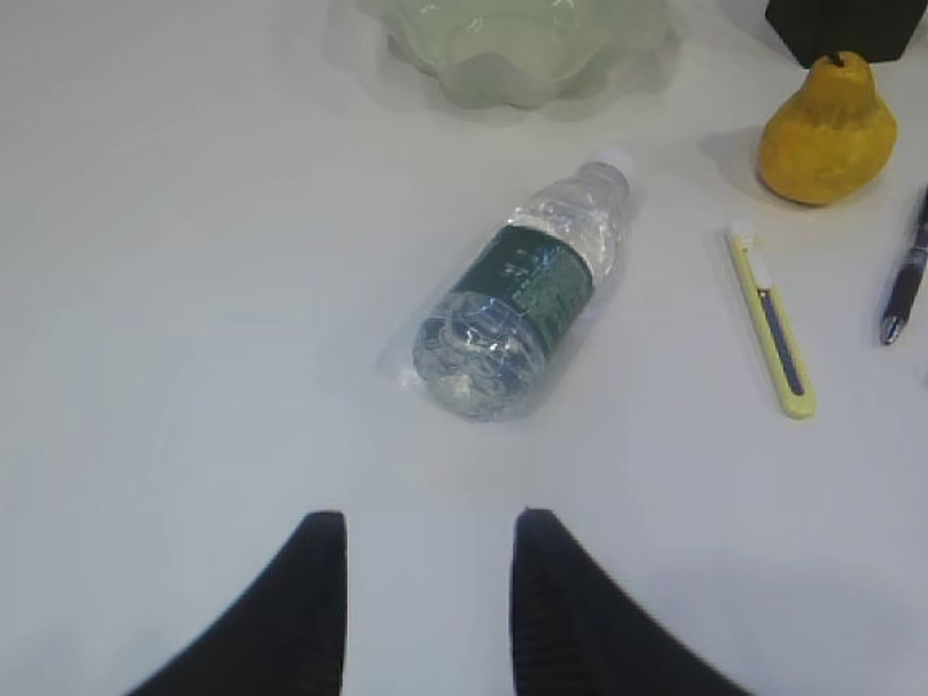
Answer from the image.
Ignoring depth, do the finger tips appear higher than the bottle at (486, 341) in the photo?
no
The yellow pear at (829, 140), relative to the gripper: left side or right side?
right
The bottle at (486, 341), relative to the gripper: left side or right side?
right
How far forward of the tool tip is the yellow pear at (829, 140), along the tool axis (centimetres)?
35.4 cm
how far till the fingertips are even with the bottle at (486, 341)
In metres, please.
0.234 m
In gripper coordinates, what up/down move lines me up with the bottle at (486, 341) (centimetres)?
down: 4.7 cm
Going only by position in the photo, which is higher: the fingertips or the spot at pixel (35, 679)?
the fingertips
